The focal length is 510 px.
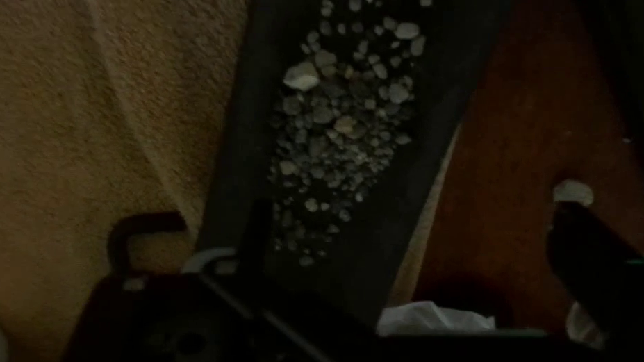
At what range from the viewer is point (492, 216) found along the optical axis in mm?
258

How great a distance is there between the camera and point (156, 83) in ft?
0.797

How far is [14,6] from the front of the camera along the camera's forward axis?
0.245 meters

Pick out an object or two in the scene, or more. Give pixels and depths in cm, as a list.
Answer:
- glossy brown counter (525, 112): 23.4 cm
- dark grey-black tray (449, 1): 20.2 cm

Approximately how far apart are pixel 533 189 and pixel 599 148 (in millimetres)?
34

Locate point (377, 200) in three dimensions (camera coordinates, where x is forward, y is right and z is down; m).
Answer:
(0.243, 0.026, 0.009)

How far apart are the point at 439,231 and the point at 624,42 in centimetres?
11.9

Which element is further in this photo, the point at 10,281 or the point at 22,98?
the point at 10,281

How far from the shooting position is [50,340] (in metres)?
0.337

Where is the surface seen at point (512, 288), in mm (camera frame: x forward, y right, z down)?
(272, 100, 57)

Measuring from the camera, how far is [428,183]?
0.234 m

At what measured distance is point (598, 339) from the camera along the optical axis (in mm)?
256

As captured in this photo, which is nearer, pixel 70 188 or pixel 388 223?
pixel 388 223

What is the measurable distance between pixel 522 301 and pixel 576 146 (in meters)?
0.089

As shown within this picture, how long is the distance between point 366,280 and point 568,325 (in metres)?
0.101

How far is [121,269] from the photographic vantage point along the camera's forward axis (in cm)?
29.2

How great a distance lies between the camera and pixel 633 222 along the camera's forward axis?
246 mm

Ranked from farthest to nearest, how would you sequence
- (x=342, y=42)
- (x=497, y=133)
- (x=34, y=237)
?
(x=34, y=237)
(x=497, y=133)
(x=342, y=42)
